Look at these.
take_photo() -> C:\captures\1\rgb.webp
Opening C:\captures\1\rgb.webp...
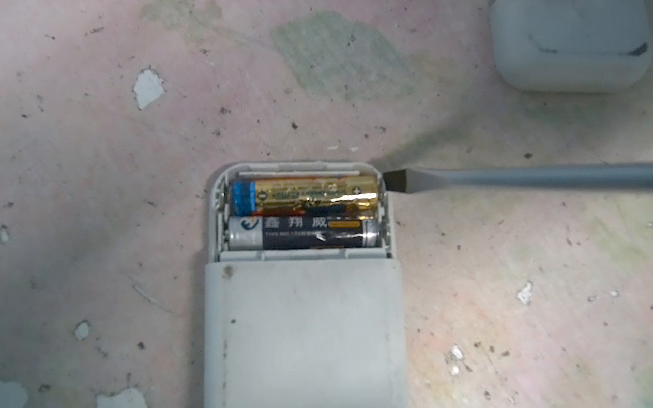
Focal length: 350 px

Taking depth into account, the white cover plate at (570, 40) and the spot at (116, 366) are 176 millimetres apart.
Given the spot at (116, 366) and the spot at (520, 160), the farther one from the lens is the spot at (520, 160).
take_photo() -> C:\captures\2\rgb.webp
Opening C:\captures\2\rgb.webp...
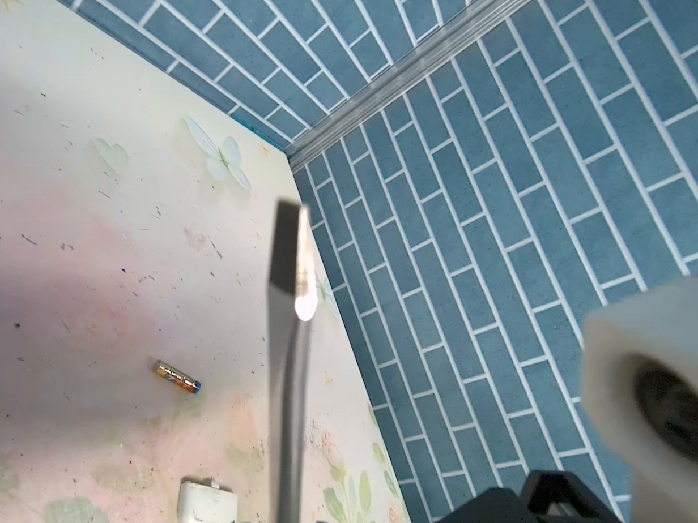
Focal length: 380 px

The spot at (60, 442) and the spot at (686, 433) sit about 268 millimetres from each other.
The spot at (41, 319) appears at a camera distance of 212 millimetres.
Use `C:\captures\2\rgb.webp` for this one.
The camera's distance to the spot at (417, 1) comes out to 616 millimetres.
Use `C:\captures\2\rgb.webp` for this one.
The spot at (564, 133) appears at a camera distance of 624 millimetres.
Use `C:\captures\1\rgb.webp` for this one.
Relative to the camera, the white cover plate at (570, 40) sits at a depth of 132 millimetres.
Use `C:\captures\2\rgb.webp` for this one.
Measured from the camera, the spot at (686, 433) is 76 millimetres away.
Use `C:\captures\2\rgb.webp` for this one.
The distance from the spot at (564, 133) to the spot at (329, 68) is 349 millimetres.
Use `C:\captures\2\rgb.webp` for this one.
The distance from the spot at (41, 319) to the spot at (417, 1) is 615 millimetres.
